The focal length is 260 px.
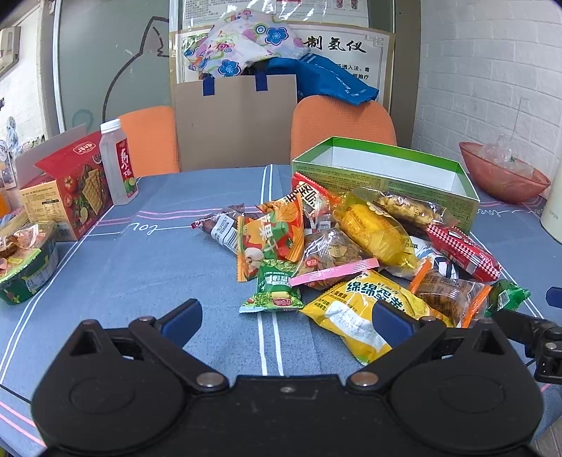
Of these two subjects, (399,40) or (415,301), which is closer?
(415,301)

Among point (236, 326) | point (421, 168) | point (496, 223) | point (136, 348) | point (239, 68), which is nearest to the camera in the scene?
point (136, 348)

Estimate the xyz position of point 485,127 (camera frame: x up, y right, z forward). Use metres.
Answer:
(0.369, 0.638, 0.606)

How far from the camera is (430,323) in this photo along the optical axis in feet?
0.284

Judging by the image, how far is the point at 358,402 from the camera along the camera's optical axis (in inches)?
2.04

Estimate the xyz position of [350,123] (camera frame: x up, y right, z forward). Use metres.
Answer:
(0.372, 0.194, 0.752)

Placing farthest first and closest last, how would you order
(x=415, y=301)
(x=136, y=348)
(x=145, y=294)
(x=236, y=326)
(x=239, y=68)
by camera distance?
1. (x=239, y=68)
2. (x=145, y=294)
3. (x=236, y=326)
4. (x=415, y=301)
5. (x=136, y=348)

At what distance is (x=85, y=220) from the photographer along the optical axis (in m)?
0.337

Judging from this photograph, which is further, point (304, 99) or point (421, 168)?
point (304, 99)

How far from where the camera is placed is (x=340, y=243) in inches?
9.14

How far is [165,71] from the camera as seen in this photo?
86.0 cm

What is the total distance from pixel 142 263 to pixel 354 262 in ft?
0.797

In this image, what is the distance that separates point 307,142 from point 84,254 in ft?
2.167

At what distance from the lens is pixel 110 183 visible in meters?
0.388

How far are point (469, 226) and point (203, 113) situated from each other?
0.812 m

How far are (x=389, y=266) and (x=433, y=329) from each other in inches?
6.60

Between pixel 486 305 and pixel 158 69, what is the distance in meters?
1.286

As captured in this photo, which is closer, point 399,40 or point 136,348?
point 136,348

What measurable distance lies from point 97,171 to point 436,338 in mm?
508

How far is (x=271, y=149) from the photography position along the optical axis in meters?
0.866

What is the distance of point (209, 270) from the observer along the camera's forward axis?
27.6 cm

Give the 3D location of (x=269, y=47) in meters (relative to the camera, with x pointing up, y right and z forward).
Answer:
(0.698, -0.068, 0.753)

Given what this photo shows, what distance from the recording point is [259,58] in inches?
27.77
